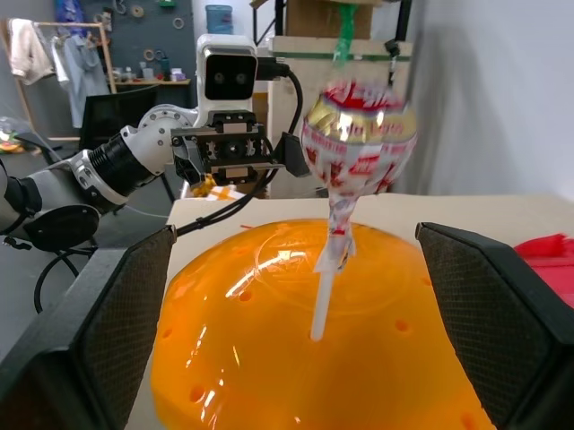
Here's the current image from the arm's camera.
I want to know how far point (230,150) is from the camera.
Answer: 272 millimetres
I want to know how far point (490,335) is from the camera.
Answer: 69 millimetres
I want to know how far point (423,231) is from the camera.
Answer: 100 millimetres
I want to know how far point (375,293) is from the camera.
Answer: 128 millimetres
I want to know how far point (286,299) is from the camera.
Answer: 132 millimetres
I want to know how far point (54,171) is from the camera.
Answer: 344 millimetres
